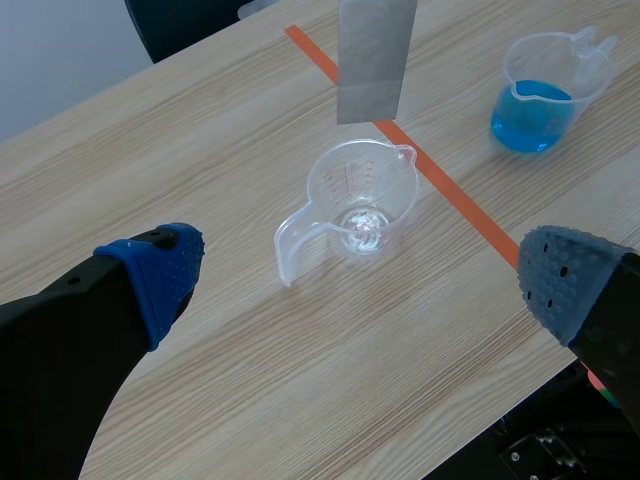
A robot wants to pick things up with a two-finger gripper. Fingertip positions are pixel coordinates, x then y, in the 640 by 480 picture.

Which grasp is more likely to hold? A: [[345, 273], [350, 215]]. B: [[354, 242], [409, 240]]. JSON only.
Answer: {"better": "A", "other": "finger_hits_object"}

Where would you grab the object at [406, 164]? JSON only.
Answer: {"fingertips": [[373, 218], [390, 265]]}

